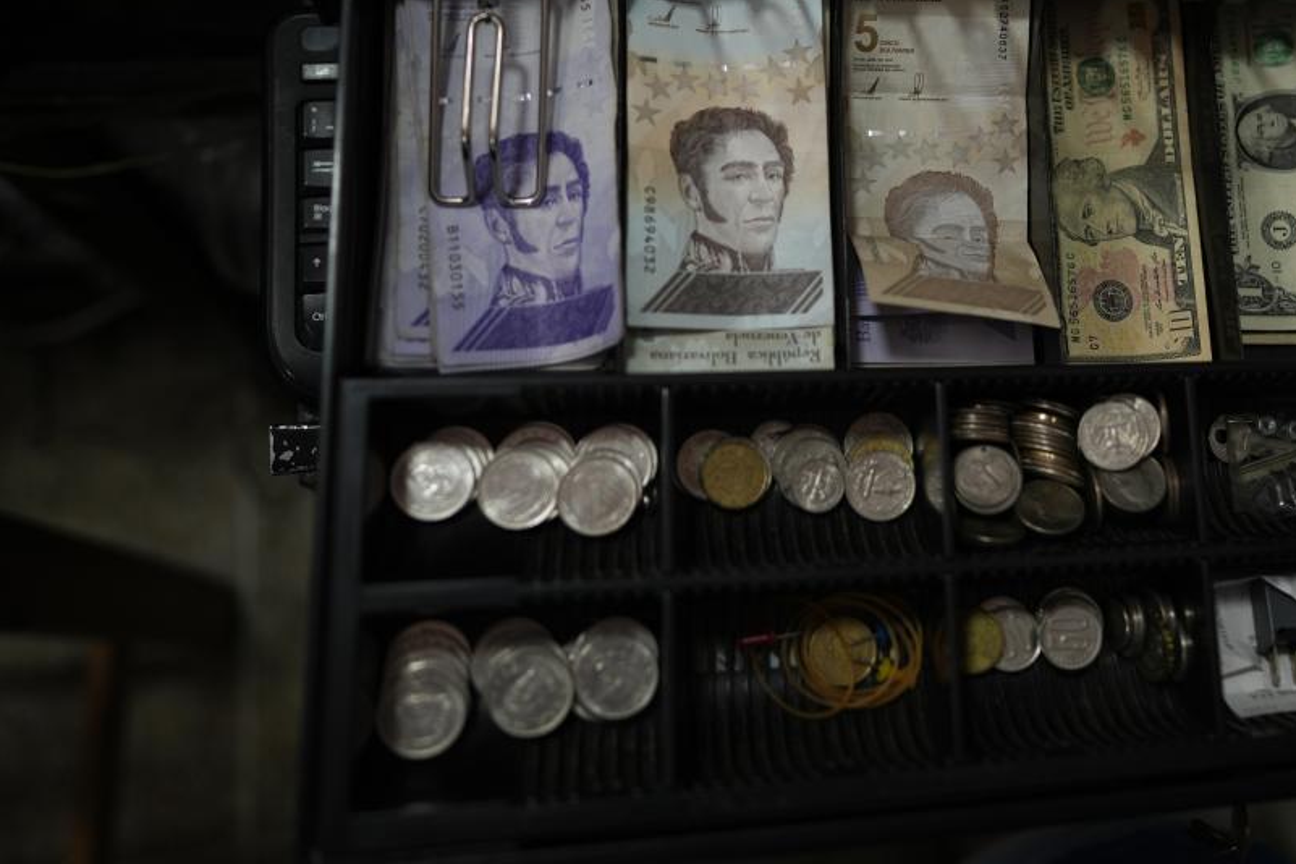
How far into the scene is the spot at pixel (x=945, y=217), counting from the camera? -> Approx. 16.5 inches
For this image, determine the depth of the spot at pixel (x=453, y=557). -> Approx. 14.9 inches
how far apart the black keyboard at (x=300, y=194) and the spot at pixel (x=1047, y=690) -> Approx. 13.6 inches
Give the depth of the black keyboard at (x=300, y=194) relative to the camera. -> Approx. 16.1 inches
